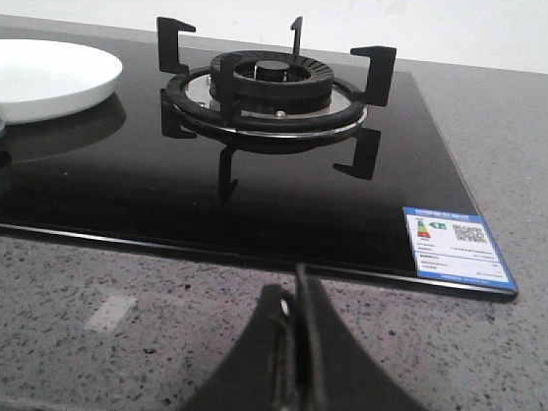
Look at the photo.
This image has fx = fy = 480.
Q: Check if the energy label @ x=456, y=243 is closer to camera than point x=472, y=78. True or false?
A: true
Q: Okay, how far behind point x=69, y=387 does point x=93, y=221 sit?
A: 8.0 cm
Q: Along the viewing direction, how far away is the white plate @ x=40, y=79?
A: 42.6 cm
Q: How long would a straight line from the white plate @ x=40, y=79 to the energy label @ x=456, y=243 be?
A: 36.7 cm
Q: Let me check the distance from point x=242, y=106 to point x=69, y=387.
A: 26.5 cm
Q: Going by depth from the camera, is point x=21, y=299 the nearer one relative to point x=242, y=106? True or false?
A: true
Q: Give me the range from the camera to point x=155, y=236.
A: 24.8 cm
